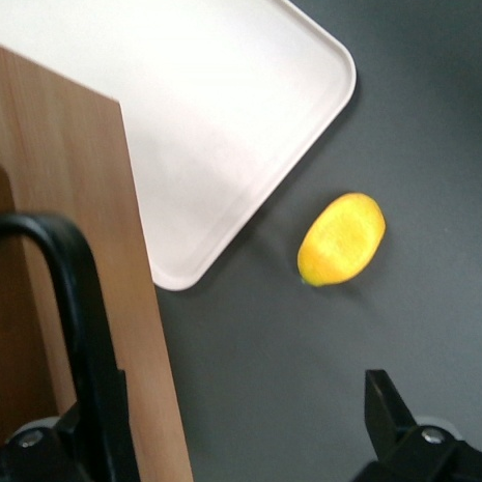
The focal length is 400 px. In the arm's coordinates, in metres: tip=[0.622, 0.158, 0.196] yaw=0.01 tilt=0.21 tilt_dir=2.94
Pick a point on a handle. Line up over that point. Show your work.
Handle: pixel (78, 291)
Where the gripper would land: (302, 284)
Gap right in the image ~ -0.031 m
Gap up in the image ~ 0.044 m
Image right, in the arm's axes = (cos(yaw), sin(yaw)) = (cos(0.01), sin(0.01)) = (1.000, 0.010)
Image up, in the arm's axes = (-sin(yaw), cos(yaw)) = (-0.010, 1.000)
Move = gap right * image right + gap up * image up = -0.031 * (1.000, 0.010) + 0.044 * (-0.010, 1.000) = (-0.031, 0.044) m
Goal = tip + move = (0.622, 0.158) + (-0.031, 0.044) = (0.591, 0.202) m
Distance to move = sqrt((-0.031)**2 + 0.044**2) = 0.054 m
Lined up before moving (within 0.02 m)? 0.054 >= 0.02, so no
